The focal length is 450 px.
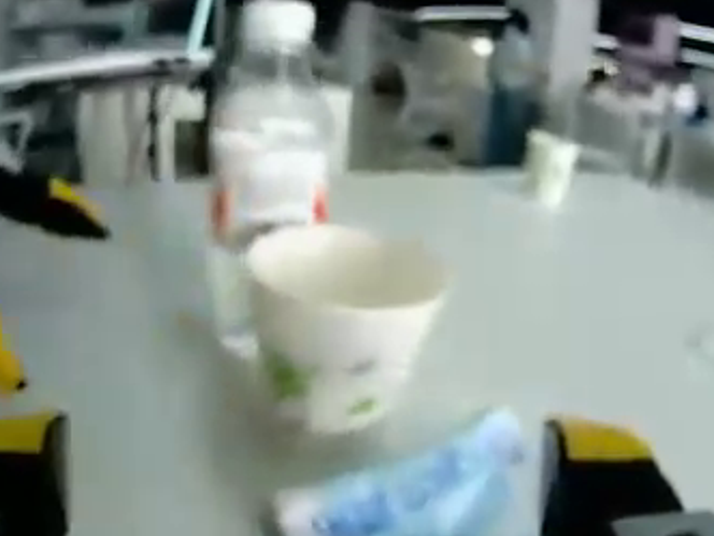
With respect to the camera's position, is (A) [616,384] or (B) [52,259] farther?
(B) [52,259]

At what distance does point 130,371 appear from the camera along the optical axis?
0.684 ft

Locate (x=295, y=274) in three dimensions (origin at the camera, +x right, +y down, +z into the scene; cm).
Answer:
(-2.6, 0.3, 19.6)

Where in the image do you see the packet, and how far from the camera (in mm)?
[396, 526], 143 mm

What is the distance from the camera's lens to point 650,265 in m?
0.420

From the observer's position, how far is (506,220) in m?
0.498

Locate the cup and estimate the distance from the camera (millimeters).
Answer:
(343, 321), 143 millimeters

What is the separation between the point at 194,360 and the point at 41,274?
15.4cm

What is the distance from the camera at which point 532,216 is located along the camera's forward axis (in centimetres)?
52.1

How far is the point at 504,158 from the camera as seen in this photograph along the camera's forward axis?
11.233ft

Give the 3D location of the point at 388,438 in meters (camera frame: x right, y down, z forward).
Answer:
(0.016, 0.077, 0.198)

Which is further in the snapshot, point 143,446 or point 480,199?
point 480,199

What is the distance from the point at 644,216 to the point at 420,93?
326.2 cm

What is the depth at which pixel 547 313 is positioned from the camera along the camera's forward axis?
0.316 meters

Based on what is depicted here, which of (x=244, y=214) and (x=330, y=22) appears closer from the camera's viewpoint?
(x=244, y=214)

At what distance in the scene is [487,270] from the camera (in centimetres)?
37.4

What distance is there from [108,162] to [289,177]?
1.606m

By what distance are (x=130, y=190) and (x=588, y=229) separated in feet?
1.763

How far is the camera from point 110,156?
4.836 feet
